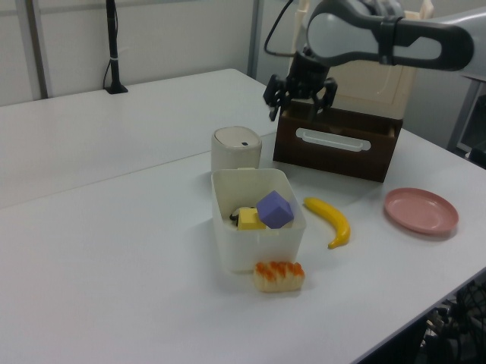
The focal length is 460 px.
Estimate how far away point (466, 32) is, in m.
0.596
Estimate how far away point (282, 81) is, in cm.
92.5
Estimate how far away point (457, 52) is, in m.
0.605
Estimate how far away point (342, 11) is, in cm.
68.9
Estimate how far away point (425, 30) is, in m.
0.619
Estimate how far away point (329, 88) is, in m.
0.966
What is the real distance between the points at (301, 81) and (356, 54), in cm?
21.8
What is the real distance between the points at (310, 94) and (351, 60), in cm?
23.9
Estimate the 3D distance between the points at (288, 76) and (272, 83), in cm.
3.5
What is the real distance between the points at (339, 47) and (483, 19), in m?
0.195
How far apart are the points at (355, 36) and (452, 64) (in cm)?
14.3
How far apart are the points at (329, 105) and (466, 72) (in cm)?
38.4
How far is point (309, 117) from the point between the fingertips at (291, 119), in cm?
4.4
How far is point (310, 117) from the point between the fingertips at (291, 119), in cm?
4.5
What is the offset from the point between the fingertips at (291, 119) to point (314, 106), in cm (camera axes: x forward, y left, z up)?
-1.1, -5.0, 2.6
